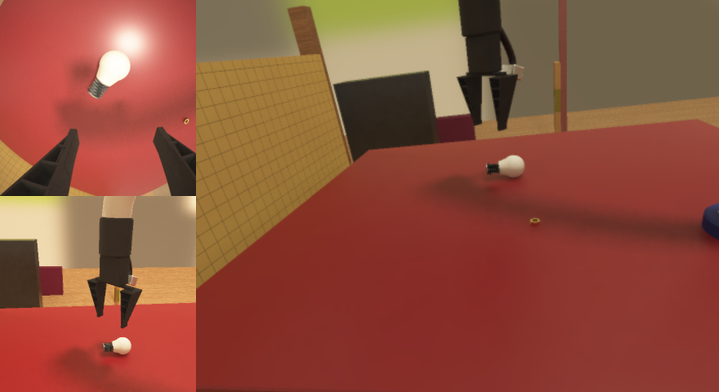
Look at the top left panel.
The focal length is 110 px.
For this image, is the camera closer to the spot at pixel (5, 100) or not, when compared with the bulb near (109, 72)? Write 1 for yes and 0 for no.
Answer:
0
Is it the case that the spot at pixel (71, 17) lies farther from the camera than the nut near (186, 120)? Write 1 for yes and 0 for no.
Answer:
0
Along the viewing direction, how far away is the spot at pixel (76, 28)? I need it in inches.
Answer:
It's roughly 6.3 in from the lens.
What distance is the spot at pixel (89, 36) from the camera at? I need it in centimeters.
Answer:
About 16.5 cm.
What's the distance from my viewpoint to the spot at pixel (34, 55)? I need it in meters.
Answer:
Its depth is about 0.182 m.
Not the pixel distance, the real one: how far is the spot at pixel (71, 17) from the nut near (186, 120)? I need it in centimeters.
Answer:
Roughly 31.9 cm in a straight line.
